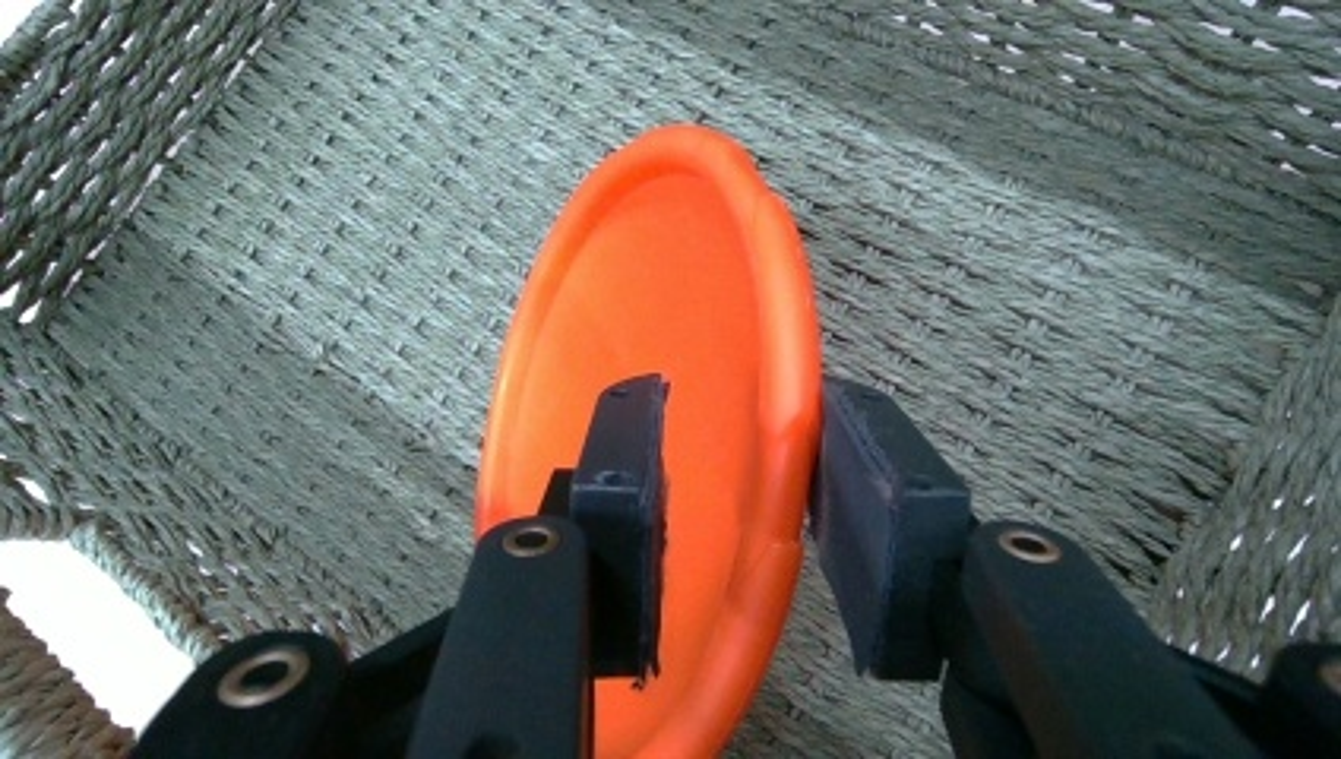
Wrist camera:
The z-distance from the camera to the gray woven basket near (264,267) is 26.3 cm.
